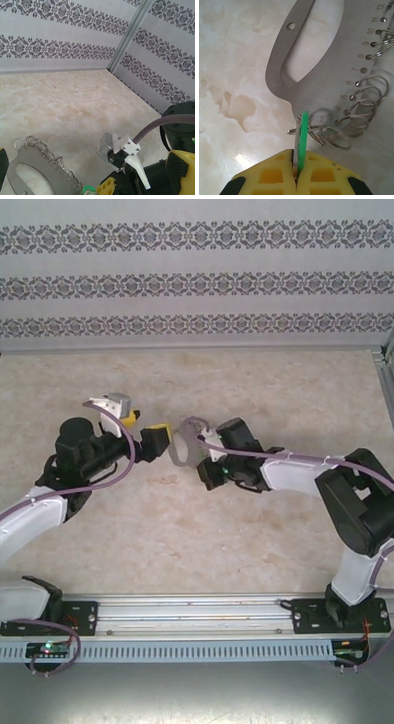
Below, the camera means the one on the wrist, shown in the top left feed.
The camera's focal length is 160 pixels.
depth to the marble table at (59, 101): 472 millimetres.
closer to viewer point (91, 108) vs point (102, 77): Point (91, 108).
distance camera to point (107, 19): 660 millimetres.
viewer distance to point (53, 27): 517 millimetres.
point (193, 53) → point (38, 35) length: 588 millimetres.
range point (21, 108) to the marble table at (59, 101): 118 millimetres.
